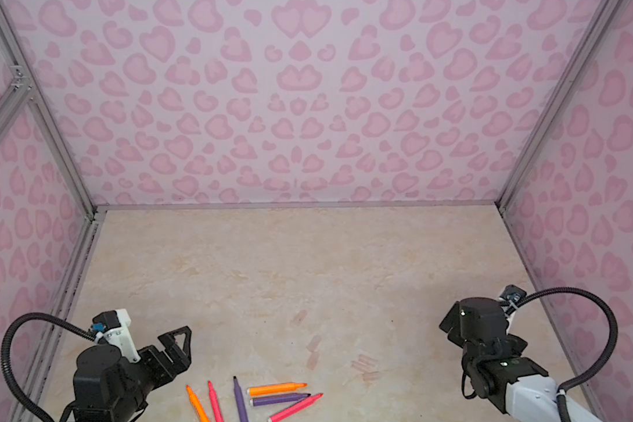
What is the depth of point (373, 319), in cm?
100.7
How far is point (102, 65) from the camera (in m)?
0.947
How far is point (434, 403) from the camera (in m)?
0.880
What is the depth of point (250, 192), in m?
1.233
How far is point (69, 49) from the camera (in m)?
0.921
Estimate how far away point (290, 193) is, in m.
1.239
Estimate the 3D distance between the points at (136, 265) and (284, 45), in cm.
63.5
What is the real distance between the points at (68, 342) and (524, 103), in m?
1.193
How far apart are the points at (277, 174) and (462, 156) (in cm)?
49.2
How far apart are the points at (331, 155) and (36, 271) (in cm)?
78.3
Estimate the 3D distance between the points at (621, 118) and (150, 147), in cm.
103.8
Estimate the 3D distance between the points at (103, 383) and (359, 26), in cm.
82.0
